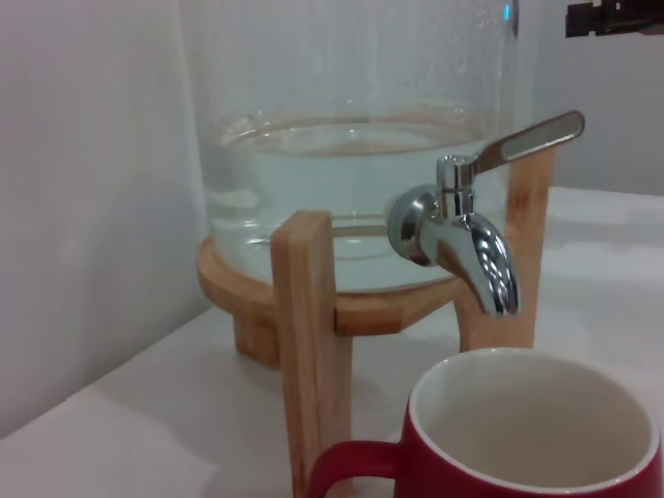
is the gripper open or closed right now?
can't tell, it isn't clearly in view
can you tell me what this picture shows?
a clear water dispenser with a shiny metal tap sits on a wooden stand, with a red mug that's pale inside in front of it.
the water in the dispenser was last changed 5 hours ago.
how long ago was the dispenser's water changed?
5 hours ago
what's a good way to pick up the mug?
grip it by the handle, keeping it upright
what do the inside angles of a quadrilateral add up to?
they add up to 360 degrees.
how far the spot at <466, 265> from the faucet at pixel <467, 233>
11 mm
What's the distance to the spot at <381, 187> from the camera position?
251 mm
